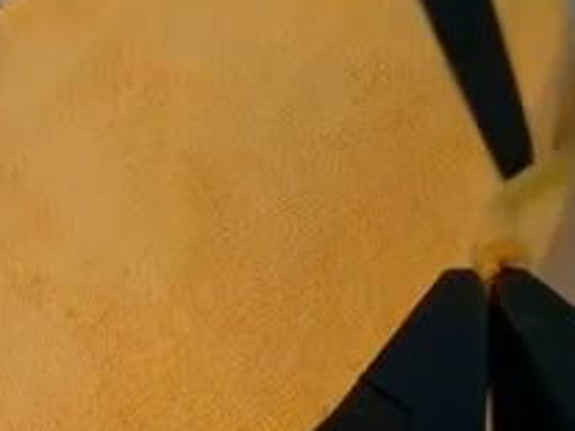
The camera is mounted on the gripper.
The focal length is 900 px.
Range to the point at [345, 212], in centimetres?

24.3 cm.

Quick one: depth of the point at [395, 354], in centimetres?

8.1 cm.

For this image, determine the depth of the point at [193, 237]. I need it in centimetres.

25.7 cm.

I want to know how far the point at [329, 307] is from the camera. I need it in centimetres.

23.2 cm.

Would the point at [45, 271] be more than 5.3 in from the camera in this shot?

Yes.

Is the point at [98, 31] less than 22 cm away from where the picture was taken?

No.

